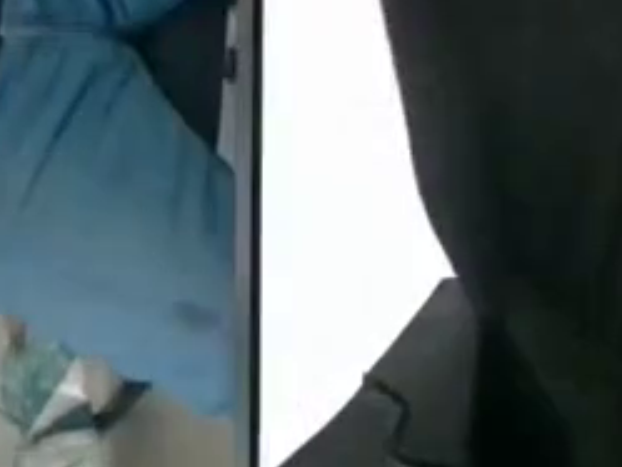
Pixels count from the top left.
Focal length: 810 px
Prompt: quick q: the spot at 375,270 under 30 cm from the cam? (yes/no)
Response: Yes

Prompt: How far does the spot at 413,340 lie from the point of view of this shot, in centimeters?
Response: Roughly 8.4 cm.

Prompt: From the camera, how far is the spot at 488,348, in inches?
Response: Maybe 3.3 in.

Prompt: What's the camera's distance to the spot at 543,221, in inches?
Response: The depth is 4.4 in.

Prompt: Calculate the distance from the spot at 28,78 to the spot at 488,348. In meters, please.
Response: Roughly 0.435 m.

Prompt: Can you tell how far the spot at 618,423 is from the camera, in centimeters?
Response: Maybe 6.6 cm.

